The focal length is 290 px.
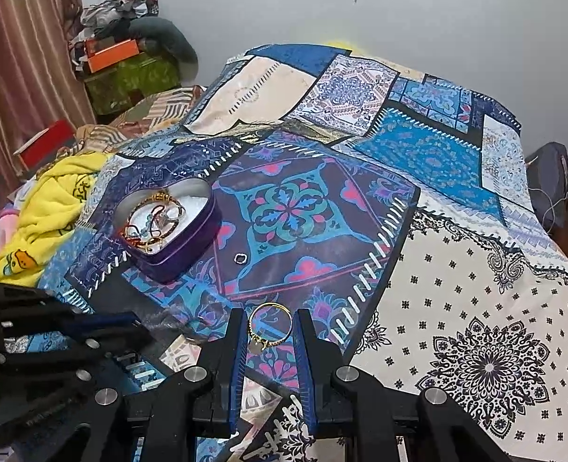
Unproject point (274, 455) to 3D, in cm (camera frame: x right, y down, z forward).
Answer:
(-0.3, 12.6, 12.8)

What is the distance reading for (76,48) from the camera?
3.763ft

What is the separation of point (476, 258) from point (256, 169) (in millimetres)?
235

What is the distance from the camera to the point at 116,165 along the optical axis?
1.345 ft

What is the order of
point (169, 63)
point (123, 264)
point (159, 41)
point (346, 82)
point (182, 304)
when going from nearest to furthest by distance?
1. point (182, 304)
2. point (123, 264)
3. point (346, 82)
4. point (159, 41)
5. point (169, 63)

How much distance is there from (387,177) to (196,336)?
9.73 inches

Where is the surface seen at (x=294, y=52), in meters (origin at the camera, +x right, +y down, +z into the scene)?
(0.033, -0.456, 0.644)

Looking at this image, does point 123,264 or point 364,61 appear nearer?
point 123,264

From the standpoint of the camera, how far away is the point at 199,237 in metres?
0.234

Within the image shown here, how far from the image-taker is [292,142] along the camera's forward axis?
342mm

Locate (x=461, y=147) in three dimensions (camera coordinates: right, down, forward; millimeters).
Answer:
(349, -167, 477)

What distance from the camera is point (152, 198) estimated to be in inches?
10.18

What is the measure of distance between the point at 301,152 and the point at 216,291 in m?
0.184

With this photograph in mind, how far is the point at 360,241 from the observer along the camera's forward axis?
0.767 ft

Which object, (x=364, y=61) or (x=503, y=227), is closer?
(x=503, y=227)

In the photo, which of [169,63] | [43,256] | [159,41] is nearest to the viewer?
[43,256]

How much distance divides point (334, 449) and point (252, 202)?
221 millimetres

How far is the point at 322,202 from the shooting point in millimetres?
259

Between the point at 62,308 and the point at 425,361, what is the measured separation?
255 mm

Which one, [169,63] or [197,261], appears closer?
[197,261]

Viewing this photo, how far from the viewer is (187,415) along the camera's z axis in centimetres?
5.7

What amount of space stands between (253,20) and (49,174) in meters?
1.292

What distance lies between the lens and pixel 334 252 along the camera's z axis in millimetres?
233
